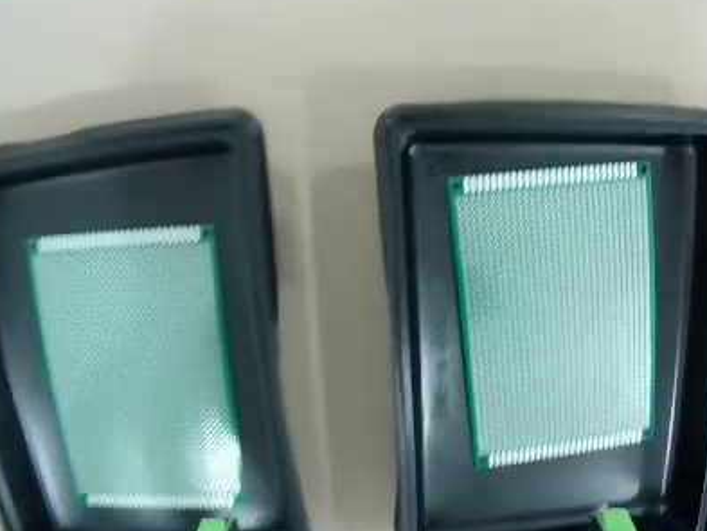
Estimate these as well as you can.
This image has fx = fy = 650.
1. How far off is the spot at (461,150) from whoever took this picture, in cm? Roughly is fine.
Somewhere near 23 cm.
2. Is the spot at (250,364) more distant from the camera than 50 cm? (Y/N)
N
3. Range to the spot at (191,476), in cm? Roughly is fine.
It's 26 cm away.
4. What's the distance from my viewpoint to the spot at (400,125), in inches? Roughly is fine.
8 in, roughly.
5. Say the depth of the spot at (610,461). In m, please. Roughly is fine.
Somewhere near 0.26 m.
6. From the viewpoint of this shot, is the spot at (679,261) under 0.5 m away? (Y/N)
Y
